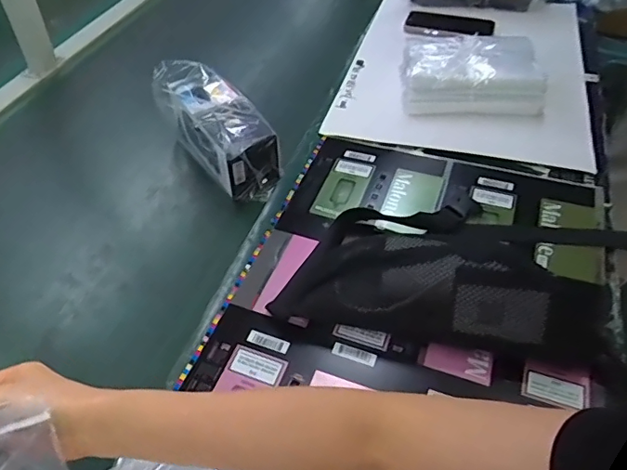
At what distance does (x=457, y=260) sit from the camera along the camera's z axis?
50.9 cm

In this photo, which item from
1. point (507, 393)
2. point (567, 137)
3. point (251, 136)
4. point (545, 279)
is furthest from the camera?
point (567, 137)

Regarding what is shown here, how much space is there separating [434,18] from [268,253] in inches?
24.85

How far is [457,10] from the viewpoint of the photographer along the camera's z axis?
3.299ft

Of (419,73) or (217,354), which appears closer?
(217,354)

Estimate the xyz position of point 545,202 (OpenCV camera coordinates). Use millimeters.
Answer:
(283, -39, 662)

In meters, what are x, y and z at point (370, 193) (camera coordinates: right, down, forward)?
(0.072, -0.053, 0.675)

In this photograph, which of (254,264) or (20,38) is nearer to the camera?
(254,264)

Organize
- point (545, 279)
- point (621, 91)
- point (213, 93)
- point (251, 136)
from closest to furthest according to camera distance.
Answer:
1. point (545, 279)
2. point (251, 136)
3. point (213, 93)
4. point (621, 91)

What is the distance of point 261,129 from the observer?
648mm

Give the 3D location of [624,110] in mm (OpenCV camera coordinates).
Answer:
(552, -221, 974)

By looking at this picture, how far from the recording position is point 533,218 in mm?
647

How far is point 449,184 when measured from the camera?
0.682 meters

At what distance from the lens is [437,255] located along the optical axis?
20.18 inches

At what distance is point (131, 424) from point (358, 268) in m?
0.276

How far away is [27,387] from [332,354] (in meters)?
0.274

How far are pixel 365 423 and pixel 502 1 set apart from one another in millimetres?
935

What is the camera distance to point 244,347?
0.519 metres

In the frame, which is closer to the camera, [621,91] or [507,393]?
[507,393]

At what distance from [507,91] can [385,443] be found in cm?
57.8

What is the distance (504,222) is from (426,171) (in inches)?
4.78

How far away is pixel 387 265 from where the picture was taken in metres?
0.536

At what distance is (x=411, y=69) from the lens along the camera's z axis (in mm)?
788
